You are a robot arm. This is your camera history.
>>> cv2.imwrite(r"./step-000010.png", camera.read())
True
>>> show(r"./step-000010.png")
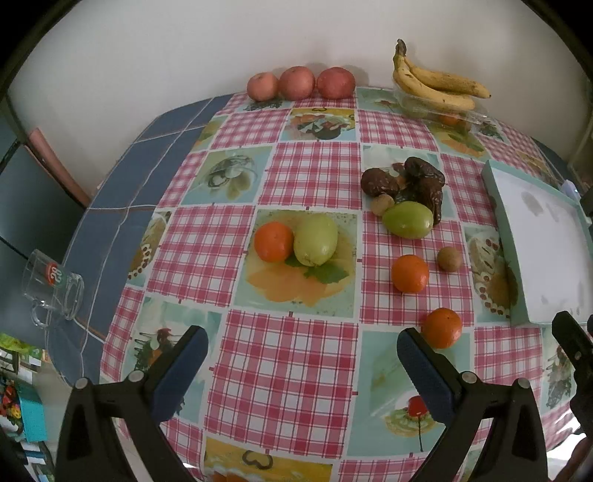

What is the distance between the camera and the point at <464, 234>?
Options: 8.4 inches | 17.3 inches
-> 8.4 inches
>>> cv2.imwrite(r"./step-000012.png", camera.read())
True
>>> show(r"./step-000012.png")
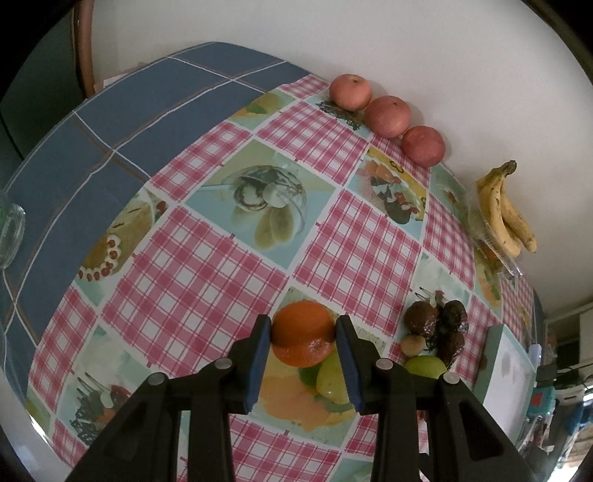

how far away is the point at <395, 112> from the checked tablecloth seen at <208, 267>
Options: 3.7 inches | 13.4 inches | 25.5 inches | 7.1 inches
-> 13.4 inches
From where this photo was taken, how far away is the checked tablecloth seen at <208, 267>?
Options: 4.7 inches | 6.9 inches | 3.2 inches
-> 6.9 inches
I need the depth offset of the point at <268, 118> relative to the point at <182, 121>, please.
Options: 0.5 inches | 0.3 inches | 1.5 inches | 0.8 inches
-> 1.5 inches
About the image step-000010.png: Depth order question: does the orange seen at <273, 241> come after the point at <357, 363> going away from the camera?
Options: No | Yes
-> Yes
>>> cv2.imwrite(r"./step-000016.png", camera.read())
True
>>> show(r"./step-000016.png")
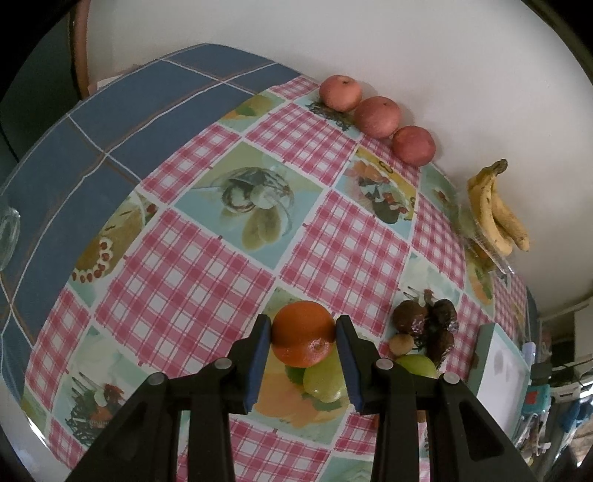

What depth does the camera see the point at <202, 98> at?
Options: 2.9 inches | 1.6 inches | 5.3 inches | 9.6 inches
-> 9.6 inches
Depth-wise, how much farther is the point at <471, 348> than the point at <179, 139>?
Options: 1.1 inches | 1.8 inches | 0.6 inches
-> 1.8 inches
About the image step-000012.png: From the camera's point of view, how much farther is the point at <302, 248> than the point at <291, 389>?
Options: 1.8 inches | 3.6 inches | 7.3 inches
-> 1.8 inches
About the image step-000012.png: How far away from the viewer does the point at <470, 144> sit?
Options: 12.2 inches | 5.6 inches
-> 12.2 inches
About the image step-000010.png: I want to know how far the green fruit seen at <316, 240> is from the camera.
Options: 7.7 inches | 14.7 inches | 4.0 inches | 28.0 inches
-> 7.7 inches
